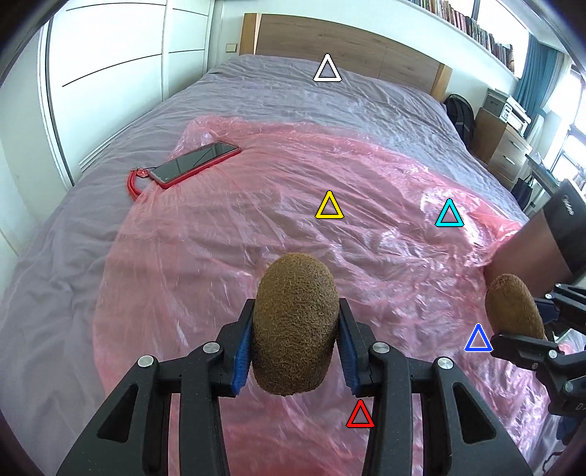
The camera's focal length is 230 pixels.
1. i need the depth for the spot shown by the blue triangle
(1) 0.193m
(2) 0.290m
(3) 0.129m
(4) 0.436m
1
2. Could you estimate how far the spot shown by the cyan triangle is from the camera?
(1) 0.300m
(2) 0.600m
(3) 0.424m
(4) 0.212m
1
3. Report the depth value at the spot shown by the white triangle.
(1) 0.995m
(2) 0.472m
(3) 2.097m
1
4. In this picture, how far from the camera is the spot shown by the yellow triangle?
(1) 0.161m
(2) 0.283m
2
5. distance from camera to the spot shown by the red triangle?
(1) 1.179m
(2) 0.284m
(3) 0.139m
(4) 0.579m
3
